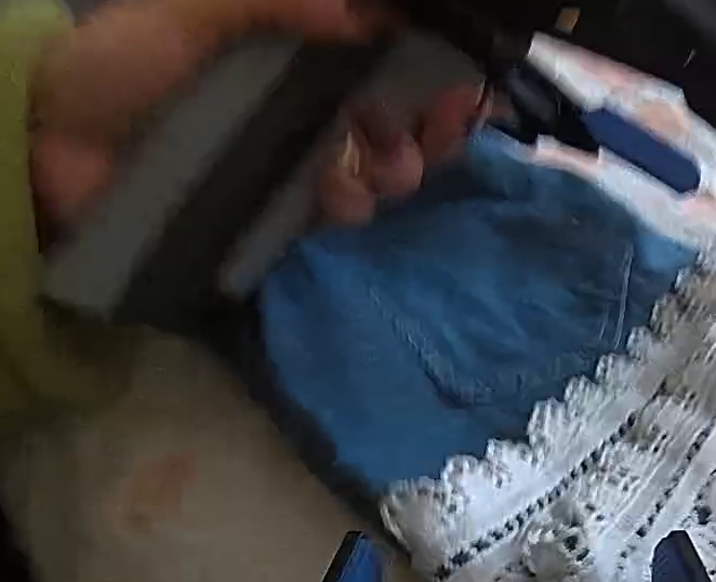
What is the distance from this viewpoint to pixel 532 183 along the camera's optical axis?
234 millimetres

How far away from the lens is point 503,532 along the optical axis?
5.19 inches

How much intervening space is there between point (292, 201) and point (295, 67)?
0.113 ft

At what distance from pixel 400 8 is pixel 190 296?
0.081 meters

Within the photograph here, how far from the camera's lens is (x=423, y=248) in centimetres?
21.9

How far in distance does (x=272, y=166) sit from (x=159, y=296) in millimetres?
39

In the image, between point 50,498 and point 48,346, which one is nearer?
point 48,346

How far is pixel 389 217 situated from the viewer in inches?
9.23

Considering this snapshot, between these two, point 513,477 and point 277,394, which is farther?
point 277,394

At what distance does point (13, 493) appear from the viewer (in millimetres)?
207

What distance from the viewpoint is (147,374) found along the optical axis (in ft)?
0.709

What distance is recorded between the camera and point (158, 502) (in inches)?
7.09

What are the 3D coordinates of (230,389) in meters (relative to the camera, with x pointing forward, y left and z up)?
(0.207, 0.041, -0.030)

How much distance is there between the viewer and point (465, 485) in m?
0.140

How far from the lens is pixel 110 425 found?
20.4 centimetres

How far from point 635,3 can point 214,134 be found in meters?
0.097

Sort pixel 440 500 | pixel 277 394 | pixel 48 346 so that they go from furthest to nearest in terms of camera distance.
pixel 277 394 > pixel 48 346 > pixel 440 500

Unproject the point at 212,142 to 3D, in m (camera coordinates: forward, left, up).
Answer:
(0.146, 0.034, 0.034)

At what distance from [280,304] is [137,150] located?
76 mm

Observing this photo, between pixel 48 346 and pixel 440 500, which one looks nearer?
pixel 440 500

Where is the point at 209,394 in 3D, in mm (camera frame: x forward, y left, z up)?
(206, 48, -31)

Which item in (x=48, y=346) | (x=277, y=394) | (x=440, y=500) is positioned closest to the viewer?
(x=440, y=500)

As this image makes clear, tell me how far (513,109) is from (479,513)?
0.488 feet
